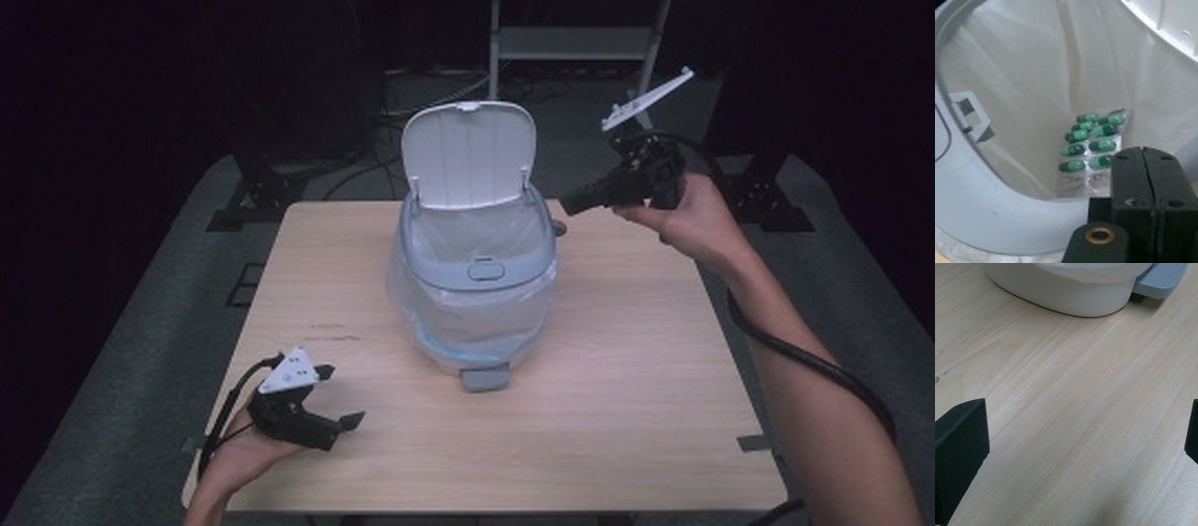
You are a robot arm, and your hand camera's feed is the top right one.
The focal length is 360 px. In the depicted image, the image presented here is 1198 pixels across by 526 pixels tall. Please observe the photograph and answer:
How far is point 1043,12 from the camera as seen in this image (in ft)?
0.849

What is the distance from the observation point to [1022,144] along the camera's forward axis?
26.7 cm

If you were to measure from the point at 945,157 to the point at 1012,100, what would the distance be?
10.3 centimetres

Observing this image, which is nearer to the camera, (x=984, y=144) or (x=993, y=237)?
(x=993, y=237)

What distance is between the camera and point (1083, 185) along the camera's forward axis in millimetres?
264

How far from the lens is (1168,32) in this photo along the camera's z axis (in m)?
0.212

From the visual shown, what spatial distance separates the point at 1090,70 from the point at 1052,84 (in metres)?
0.032

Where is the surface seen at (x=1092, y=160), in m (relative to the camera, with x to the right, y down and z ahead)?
(0.020, 0.022, 0.267)

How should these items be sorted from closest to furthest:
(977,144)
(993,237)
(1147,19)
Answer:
(993,237) < (977,144) < (1147,19)

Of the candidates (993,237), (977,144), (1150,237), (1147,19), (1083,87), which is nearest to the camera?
(1150,237)

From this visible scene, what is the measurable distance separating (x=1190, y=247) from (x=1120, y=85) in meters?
0.226

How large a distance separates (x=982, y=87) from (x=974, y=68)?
0.013 metres

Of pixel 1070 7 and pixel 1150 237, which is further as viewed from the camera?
pixel 1070 7

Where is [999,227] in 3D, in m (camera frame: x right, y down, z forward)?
(-0.027, 0.039, 0.148)

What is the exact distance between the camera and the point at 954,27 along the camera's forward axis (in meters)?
0.239

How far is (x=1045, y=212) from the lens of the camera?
5.67 inches

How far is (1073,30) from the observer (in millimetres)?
271

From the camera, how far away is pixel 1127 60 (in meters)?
0.274

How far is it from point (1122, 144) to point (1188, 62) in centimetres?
8.2

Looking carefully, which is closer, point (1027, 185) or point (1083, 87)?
point (1027, 185)

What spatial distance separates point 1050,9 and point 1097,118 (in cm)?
9.3

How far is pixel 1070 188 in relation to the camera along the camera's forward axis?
26.9 cm

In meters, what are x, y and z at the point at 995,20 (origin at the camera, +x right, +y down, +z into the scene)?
(-0.046, -0.073, 0.250)
